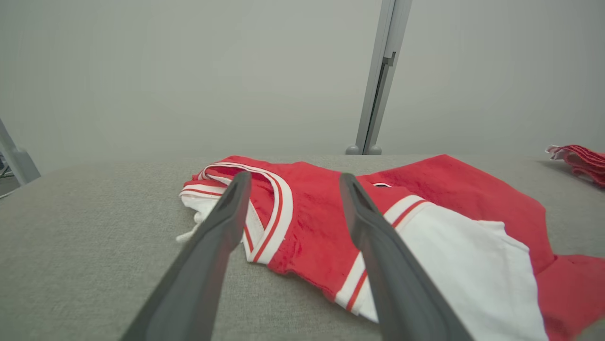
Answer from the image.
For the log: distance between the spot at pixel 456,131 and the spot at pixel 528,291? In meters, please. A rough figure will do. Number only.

0.66

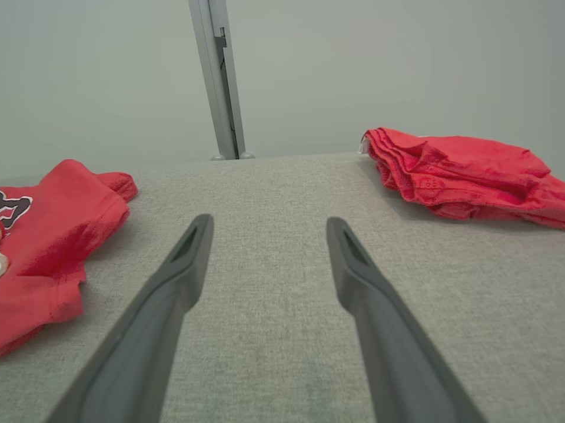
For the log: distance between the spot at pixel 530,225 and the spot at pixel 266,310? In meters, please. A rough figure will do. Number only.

0.23

